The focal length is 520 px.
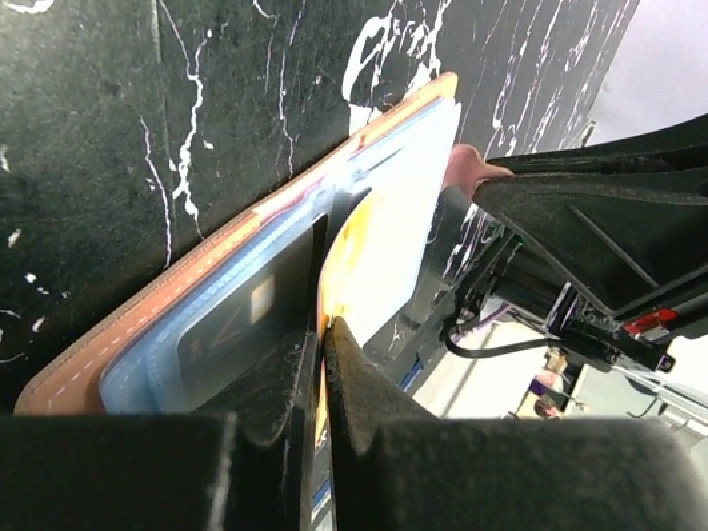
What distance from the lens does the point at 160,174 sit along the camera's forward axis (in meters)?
0.09

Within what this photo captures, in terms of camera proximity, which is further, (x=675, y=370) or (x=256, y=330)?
(x=675, y=370)

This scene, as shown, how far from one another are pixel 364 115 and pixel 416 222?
0.202 ft

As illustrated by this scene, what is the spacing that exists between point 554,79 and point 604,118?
1.168 ft

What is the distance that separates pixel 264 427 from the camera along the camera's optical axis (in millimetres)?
72

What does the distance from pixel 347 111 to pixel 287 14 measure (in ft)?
0.13

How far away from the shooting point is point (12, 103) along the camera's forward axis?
0.06 m

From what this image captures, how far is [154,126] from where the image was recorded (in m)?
0.08

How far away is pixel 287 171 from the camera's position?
4.73 inches

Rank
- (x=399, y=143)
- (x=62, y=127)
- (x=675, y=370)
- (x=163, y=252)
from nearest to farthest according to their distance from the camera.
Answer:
(x=62, y=127)
(x=163, y=252)
(x=399, y=143)
(x=675, y=370)

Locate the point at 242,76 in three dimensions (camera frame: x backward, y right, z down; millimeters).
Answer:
(-92, -20, -34)

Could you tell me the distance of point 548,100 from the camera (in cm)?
35.8

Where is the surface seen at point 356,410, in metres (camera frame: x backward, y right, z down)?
(-0.081, 0.000, 0.022)

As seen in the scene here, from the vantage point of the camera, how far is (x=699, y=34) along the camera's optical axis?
21.58 inches

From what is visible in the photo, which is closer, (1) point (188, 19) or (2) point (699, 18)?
(1) point (188, 19)

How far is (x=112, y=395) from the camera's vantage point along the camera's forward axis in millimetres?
88

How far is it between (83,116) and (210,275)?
4.1 centimetres

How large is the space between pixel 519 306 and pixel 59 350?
0.45 m

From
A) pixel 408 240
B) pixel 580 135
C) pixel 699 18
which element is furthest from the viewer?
pixel 580 135

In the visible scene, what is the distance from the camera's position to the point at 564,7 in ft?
0.90

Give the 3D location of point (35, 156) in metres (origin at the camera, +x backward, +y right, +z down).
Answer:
(-0.066, -0.042, -0.014)

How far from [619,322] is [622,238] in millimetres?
38

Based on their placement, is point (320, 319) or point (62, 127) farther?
point (320, 319)
